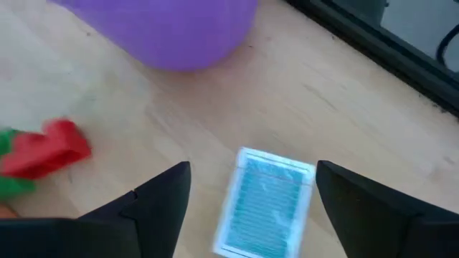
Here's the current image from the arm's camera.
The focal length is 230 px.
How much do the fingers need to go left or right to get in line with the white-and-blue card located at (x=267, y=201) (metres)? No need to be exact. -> Best guess: 0.02 m to the right.
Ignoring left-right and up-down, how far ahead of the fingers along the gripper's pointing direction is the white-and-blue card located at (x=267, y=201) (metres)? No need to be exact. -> Around 0.07 m forward.
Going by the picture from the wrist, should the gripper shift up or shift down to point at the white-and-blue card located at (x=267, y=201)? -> Down from the camera's view.
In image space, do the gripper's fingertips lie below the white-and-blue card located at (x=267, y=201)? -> No.
